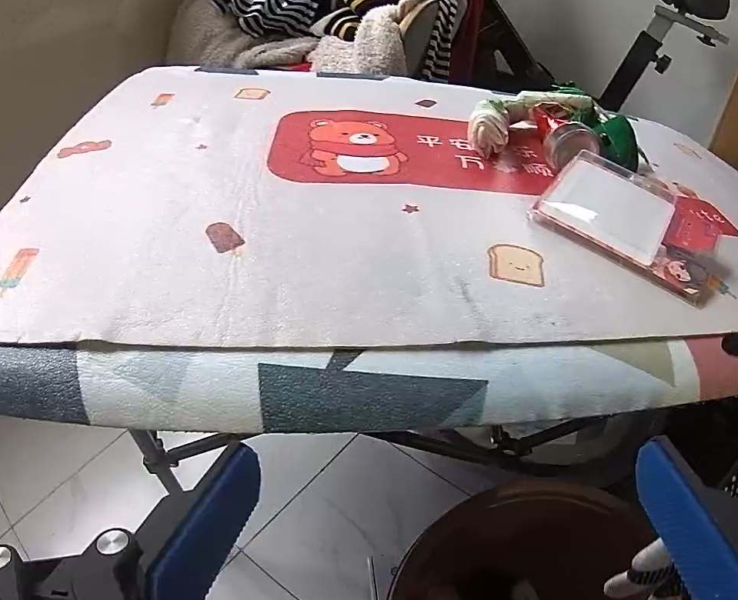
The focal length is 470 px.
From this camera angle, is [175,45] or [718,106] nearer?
[175,45]

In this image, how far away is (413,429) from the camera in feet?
0.750

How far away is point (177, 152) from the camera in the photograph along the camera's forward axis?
40.6 centimetres

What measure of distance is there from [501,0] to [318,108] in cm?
120.9

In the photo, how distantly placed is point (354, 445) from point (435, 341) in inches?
21.68

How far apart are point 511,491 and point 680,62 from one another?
4.377 feet

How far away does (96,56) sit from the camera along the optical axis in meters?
0.835

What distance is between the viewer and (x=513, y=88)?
113.5 cm

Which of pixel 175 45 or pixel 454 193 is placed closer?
pixel 454 193

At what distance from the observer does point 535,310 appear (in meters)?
0.281

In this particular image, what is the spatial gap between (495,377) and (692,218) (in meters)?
0.263

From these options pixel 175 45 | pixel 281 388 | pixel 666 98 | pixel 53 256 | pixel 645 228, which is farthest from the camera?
pixel 666 98

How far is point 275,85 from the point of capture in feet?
1.887

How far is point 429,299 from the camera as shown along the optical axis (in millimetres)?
281

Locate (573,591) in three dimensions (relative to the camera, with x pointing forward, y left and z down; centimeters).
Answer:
(40.2, -20.7, 31.6)

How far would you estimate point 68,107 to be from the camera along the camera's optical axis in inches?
33.57

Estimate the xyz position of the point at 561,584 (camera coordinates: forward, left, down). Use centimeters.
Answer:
(41.5, -19.7, 31.1)

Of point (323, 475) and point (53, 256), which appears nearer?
point (53, 256)

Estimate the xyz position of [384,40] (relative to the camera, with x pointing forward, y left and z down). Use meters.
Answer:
(0.733, -0.012, -0.449)

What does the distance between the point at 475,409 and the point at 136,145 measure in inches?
15.65

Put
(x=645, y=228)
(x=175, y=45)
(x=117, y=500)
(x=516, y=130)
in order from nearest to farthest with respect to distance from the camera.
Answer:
(x=645, y=228), (x=516, y=130), (x=117, y=500), (x=175, y=45)

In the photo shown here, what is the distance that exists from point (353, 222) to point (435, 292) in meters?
0.089

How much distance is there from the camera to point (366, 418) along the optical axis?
0.751 ft
